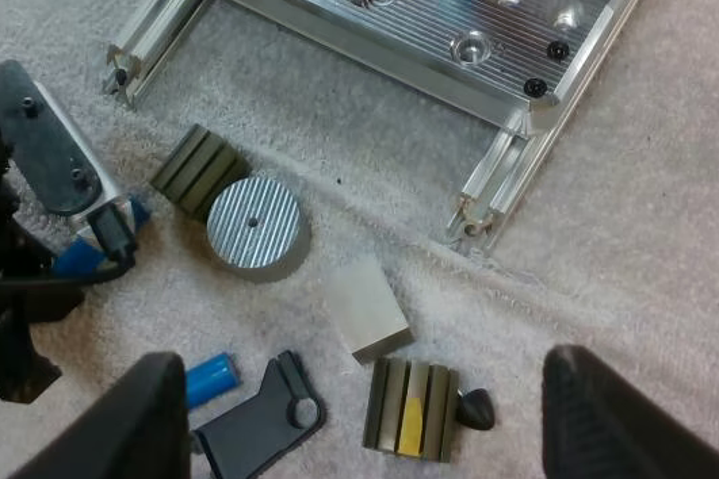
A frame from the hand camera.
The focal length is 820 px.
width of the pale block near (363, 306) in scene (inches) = 1.2
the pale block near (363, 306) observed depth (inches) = 15.2
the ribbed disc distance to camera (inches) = 16.4
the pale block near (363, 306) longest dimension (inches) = 1.8
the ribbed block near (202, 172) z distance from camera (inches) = 16.9
